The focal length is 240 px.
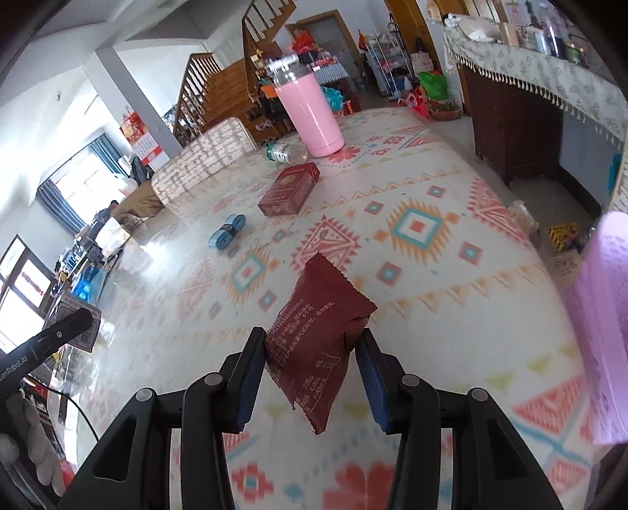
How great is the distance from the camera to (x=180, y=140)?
2608 mm

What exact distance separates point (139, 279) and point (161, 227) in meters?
0.21

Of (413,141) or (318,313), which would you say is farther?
(413,141)

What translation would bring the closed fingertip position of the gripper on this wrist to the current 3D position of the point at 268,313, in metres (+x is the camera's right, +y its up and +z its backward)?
(-0.039, -0.003, -0.088)

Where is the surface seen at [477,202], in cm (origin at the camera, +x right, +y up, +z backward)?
(16.6, 6.8, -18.9)

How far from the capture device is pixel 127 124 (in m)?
1.78

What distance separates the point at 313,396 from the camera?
10.2cm

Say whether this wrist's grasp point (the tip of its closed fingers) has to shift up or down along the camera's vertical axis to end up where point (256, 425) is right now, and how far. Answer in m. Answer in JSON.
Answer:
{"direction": "down", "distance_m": 0.080}

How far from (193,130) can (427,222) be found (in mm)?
4083

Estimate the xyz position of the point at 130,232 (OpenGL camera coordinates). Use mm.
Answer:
(-759, 163, -808)

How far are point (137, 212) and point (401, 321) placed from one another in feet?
3.41

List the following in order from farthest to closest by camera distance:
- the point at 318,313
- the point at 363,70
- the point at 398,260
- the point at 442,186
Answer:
the point at 363,70, the point at 442,186, the point at 398,260, the point at 318,313

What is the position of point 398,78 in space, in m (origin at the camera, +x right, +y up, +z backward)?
(1.303, 2.831, -2.527)

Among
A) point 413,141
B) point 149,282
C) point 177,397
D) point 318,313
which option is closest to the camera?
point 177,397

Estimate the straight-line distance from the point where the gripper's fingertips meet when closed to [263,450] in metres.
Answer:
0.10

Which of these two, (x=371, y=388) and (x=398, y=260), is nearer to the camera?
(x=371, y=388)

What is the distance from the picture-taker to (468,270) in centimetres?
15.6

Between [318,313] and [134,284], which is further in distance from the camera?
[134,284]

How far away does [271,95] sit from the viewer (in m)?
2.01

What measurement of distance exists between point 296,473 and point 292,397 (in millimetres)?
77

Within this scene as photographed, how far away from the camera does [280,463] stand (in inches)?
4.96

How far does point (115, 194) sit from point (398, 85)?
5.73 metres

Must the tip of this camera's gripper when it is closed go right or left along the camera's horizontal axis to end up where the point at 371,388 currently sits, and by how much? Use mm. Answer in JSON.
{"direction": "right", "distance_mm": 23}

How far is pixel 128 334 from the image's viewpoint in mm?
319

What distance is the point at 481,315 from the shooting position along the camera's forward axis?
5.23 inches

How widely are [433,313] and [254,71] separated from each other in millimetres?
3137

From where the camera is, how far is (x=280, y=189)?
0.31 meters
